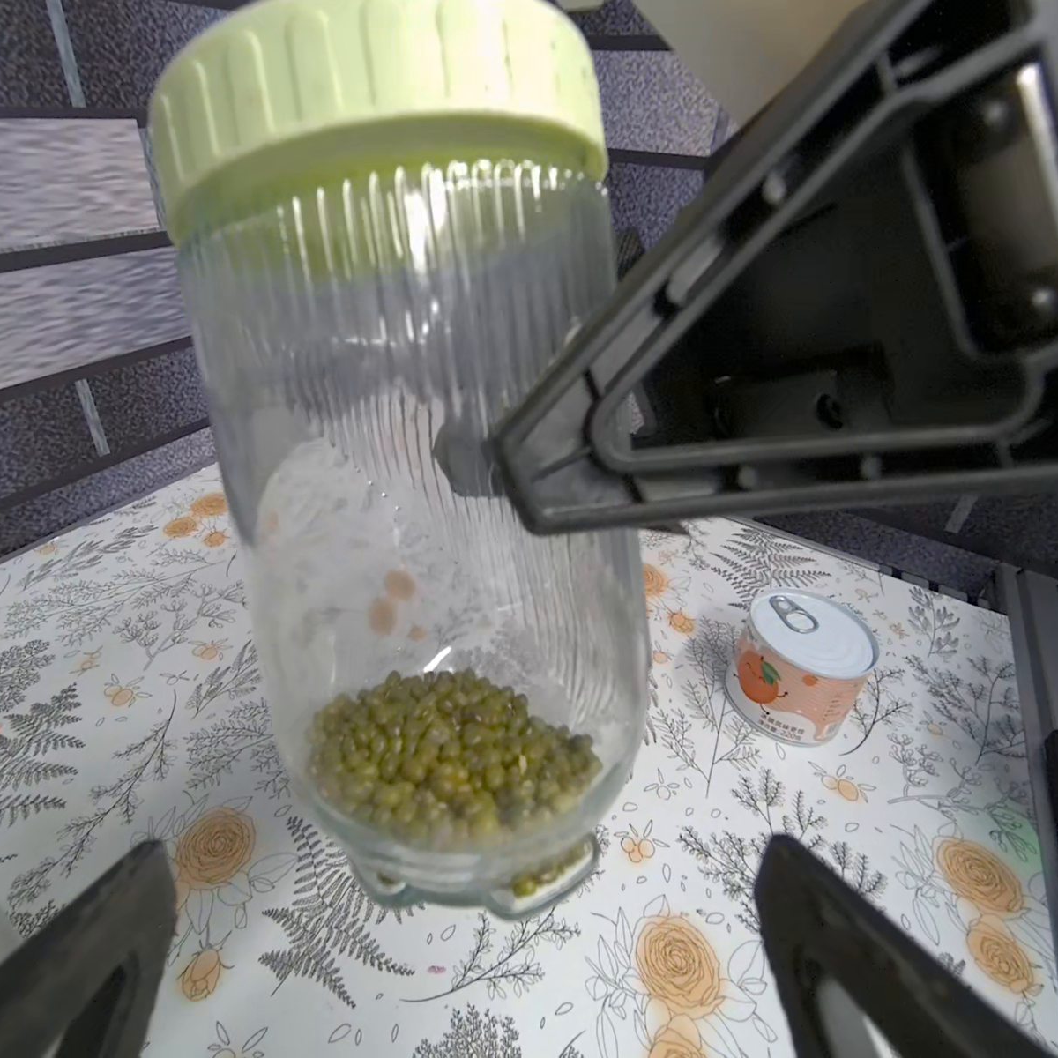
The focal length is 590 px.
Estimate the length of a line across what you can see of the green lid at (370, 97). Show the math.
True span ≈ 6.5 cm
Endpoints: (149, 130), (591, 65)
Span in the image = √((591 − 149)² + (130 − 65)²) = 447 px
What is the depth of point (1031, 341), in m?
0.073
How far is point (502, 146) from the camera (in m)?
0.081
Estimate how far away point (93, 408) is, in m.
0.562
